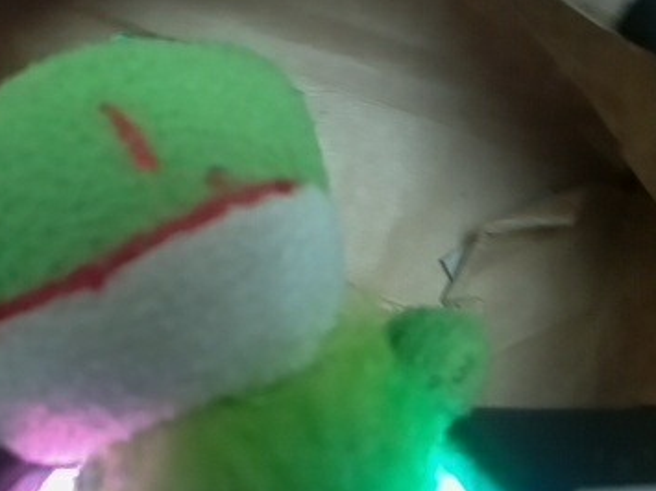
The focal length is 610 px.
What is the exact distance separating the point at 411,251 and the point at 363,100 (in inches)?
2.15

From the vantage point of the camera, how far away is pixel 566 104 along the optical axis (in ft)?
0.69

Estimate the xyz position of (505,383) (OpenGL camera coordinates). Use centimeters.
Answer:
(6.1, -4.8, -22.2)

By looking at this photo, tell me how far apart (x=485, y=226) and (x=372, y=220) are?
1.51 inches

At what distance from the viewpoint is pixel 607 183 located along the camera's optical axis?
220 millimetres

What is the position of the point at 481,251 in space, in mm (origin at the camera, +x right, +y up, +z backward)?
(52, -2, -220)

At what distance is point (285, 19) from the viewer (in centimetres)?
20.5

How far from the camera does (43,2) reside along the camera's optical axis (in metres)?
0.19

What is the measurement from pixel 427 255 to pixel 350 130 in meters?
0.05

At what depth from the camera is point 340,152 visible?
8.46 inches

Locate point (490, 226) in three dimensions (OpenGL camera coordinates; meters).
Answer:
(0.055, 0.007, -0.219)

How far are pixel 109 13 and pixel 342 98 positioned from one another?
8.6 cm

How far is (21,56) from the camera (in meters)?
0.20

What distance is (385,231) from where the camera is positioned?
0.22m

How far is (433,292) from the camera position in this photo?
0.721 feet

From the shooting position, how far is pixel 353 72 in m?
0.21

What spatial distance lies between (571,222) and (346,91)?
8.9 centimetres
